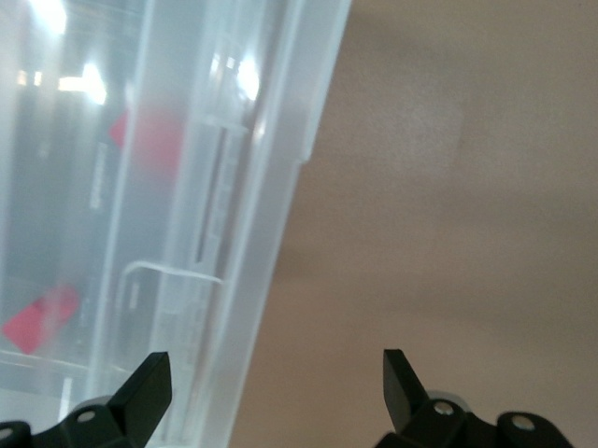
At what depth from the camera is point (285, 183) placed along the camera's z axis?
0.299m

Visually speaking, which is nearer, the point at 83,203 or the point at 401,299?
the point at 83,203

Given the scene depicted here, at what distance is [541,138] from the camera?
0.307 metres

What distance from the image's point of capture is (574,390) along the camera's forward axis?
0.368 meters

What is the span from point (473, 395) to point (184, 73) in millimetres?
402

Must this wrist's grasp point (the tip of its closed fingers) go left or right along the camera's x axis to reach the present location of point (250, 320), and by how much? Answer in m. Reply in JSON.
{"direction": "left", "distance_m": 0.035}

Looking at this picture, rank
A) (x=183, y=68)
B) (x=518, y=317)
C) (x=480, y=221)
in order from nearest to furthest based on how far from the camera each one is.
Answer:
(x=183, y=68)
(x=480, y=221)
(x=518, y=317)

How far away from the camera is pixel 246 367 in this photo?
0.339 m

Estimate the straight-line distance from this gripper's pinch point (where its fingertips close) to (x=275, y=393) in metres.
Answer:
0.211

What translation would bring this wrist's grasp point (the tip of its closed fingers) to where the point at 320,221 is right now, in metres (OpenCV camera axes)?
(0.028, -0.063, 0.148)

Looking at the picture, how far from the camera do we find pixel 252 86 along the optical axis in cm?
28.5

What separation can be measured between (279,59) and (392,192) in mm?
142

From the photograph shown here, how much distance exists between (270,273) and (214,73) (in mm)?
171

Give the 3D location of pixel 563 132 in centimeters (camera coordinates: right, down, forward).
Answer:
(22.5, -8.0, 30.7)

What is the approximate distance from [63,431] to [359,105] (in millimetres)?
271

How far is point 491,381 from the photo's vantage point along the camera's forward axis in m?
0.360

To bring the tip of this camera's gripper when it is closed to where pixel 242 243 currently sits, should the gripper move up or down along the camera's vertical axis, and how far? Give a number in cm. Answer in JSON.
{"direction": "up", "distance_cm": 4.5}

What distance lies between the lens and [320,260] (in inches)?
12.58

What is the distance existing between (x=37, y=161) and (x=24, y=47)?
0.280 ft

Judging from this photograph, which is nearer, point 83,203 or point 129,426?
point 129,426

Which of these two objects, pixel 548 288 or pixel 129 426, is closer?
pixel 129 426

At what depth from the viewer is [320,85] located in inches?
11.00

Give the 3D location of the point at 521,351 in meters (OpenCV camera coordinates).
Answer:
(0.218, 0.125, 0.354)

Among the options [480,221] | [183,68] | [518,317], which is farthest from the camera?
[518,317]

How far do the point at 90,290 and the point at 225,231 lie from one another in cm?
12.8

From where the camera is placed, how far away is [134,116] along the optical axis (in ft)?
0.937

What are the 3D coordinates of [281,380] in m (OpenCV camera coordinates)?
(-0.019, 0.148, 0.345)
